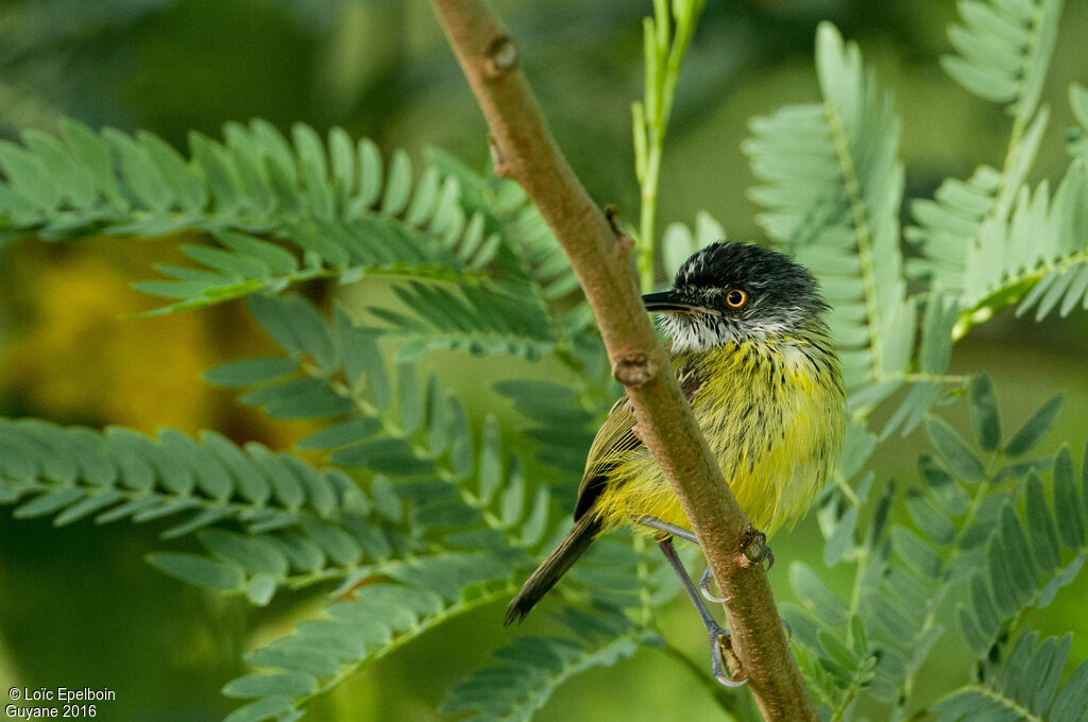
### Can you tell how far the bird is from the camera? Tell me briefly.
From the viewpoint of this photo, the bird is 26.9cm away.

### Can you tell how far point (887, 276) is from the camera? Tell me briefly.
From the viewpoint of this photo, point (887, 276) is 28.8cm away.

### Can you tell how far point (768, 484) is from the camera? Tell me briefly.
From the viewpoint of this photo, point (768, 484) is 26.3cm away.

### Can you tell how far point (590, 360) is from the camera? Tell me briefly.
From the viewpoint of this photo, point (590, 360) is 29.5cm away.

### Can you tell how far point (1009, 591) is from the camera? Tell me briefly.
From the viewpoint of this photo, point (1009, 591) is 25.1cm away.

